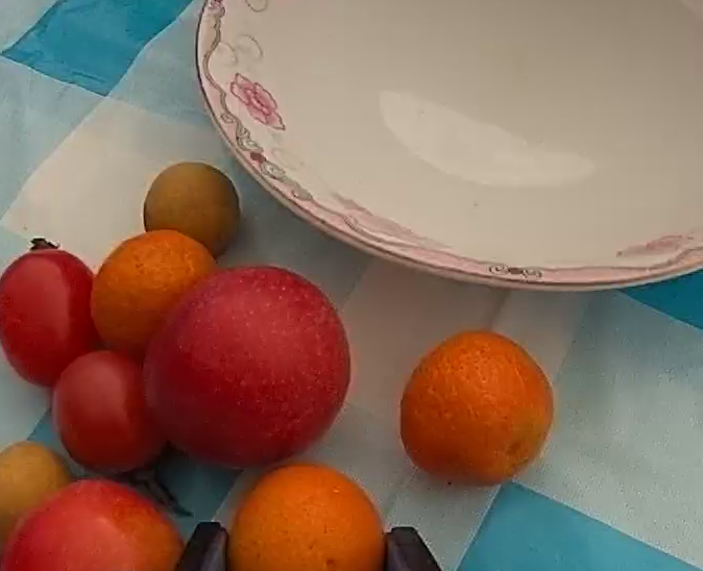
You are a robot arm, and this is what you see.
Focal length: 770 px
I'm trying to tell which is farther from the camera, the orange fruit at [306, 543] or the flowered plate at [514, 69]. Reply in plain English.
That would be the flowered plate.

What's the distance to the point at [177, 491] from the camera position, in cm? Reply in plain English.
The camera is 17.9 cm from the point at [177, 491].

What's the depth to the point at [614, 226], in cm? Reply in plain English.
About 19.0 cm from the camera.

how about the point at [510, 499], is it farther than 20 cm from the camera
no

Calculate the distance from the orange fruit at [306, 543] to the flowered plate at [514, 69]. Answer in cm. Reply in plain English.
Around 15.9 cm.

